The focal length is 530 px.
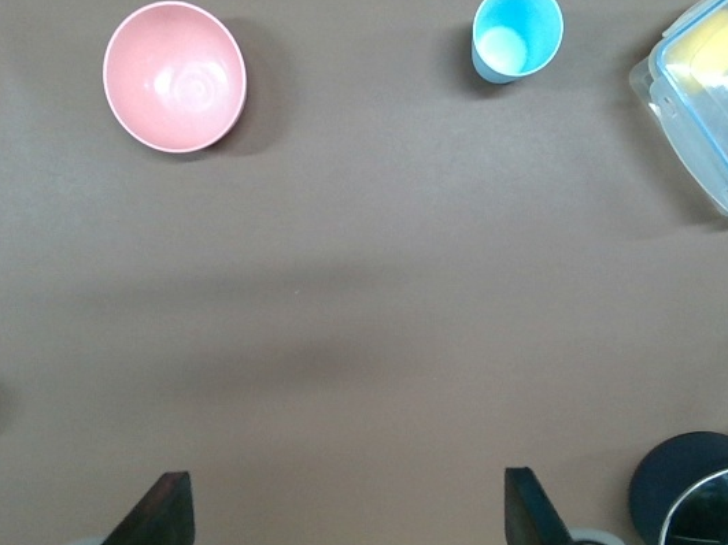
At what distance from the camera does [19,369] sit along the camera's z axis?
0.606 meters

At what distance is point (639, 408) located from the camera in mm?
567

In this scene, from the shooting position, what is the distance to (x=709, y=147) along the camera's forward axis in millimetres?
463

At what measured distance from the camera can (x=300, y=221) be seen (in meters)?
0.563

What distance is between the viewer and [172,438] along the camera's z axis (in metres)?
0.607

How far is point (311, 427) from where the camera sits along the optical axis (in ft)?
1.949

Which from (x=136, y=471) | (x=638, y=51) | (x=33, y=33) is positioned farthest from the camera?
(x=136, y=471)

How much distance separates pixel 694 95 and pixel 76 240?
0.637 m

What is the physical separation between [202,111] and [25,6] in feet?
0.683

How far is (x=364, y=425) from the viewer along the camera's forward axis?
590 millimetres

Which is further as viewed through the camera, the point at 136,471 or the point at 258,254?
the point at 136,471

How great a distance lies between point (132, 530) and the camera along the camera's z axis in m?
0.117

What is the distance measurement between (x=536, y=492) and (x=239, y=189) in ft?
1.602

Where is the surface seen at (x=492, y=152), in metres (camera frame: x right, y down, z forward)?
(0.132, -0.123, 0.541)

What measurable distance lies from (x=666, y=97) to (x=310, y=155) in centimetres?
34.3

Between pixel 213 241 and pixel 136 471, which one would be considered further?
pixel 136 471

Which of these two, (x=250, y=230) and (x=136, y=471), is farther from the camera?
(x=136, y=471)

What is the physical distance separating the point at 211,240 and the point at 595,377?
440 mm

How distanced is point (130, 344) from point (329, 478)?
0.881 ft

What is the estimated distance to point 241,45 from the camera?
54.4cm

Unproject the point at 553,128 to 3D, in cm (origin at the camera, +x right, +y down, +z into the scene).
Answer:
(19.3, -14.7, 53.4)

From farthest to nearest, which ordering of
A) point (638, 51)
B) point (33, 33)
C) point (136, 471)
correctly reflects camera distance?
1. point (136, 471)
2. point (33, 33)
3. point (638, 51)

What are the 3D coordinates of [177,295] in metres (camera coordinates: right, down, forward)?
(-0.202, 0.025, 0.583)
